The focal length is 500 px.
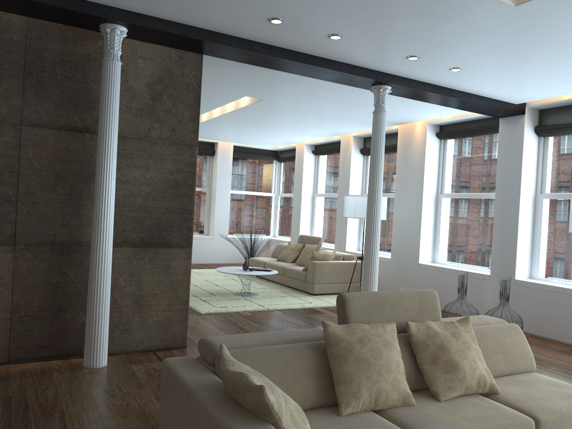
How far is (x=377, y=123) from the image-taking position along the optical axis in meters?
5.63

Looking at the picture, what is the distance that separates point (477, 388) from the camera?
2.93 meters

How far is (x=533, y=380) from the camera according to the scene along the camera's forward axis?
129 inches

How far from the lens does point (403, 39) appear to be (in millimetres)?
4392

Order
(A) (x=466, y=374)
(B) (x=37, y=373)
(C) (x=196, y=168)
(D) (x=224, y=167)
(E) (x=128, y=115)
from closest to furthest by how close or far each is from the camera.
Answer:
(A) (x=466, y=374)
(B) (x=37, y=373)
(E) (x=128, y=115)
(C) (x=196, y=168)
(D) (x=224, y=167)

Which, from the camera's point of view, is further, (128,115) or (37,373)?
(128,115)

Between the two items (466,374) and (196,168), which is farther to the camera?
(196,168)

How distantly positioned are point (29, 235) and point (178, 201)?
4.33ft

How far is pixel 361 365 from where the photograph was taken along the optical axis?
263 centimetres

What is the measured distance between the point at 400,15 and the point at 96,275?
128 inches

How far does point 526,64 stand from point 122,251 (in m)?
4.29

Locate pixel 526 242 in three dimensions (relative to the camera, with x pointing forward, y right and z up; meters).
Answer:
(6.75, 3.28, -0.38)

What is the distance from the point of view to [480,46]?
4.46 m

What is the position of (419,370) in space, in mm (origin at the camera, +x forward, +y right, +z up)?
(2986, 806, -938)

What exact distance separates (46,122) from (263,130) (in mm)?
5995

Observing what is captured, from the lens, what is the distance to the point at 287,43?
15.3 feet

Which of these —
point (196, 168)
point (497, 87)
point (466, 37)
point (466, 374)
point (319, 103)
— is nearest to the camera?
point (466, 374)

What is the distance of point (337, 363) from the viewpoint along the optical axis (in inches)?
104

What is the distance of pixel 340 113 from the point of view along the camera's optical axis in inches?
306

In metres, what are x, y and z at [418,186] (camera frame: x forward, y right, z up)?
(8.31, 2.23, 0.46)

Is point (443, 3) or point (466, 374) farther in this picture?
point (443, 3)

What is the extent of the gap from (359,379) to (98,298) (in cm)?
253

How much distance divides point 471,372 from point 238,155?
10287 mm
